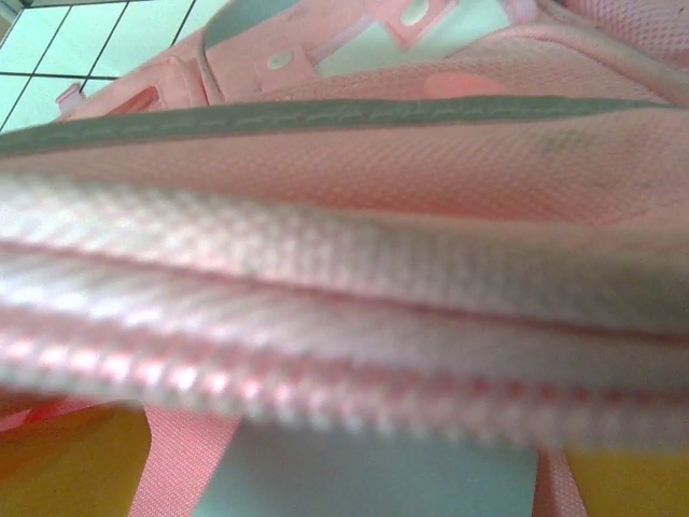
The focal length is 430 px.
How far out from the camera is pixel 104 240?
1.95 inches

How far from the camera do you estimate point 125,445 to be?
8.5 centimetres

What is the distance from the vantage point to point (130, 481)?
8.7cm

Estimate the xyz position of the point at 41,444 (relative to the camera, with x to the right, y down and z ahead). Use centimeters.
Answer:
(-5.1, 3.1, 7.1)

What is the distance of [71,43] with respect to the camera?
1.526 feet

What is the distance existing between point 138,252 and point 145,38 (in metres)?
0.462

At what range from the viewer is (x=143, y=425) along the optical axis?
0.304ft

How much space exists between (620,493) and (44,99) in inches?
22.24

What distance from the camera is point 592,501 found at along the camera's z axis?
0.271ft

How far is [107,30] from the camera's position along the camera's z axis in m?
0.447

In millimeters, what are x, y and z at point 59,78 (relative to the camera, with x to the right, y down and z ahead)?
(-305, -198, 451)

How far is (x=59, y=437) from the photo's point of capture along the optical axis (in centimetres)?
7.3

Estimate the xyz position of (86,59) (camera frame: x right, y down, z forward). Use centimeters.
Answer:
(-27.1, -21.4, 44.4)

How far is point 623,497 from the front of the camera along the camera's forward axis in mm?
74
